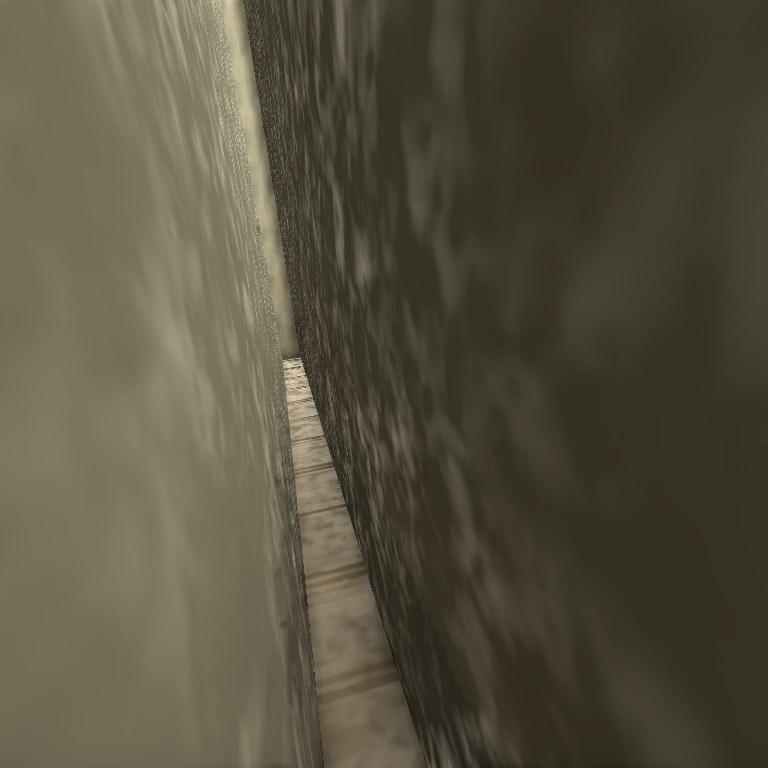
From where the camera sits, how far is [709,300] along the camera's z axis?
0.233 feet

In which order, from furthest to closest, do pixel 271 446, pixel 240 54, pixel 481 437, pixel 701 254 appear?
pixel 240 54 > pixel 271 446 > pixel 481 437 > pixel 701 254

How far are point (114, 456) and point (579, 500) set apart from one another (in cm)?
10.7

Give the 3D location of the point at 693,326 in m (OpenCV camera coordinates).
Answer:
(0.052, -0.010, 0.075)

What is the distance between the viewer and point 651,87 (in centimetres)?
7.5

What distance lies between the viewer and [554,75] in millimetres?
98

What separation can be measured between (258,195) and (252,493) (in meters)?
2.338

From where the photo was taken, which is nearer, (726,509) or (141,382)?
(726,509)

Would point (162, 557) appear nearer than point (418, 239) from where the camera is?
Yes

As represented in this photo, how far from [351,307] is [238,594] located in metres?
0.303

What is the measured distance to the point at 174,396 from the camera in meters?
0.125

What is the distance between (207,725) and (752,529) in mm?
122

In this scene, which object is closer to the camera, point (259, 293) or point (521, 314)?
point (521, 314)

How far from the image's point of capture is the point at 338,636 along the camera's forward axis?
607 mm

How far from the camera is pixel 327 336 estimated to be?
717 mm

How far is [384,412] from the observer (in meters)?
0.352

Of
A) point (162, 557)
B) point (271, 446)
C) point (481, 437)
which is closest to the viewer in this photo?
point (162, 557)

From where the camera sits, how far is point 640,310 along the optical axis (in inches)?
3.34

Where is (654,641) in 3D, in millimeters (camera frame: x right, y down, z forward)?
(59, 56, 96)

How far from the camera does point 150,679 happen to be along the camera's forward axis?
7.8 centimetres

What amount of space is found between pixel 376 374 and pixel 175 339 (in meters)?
0.230

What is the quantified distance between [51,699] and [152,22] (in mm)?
244

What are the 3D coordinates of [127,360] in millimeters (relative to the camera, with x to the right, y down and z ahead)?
(-54, -5, 93)
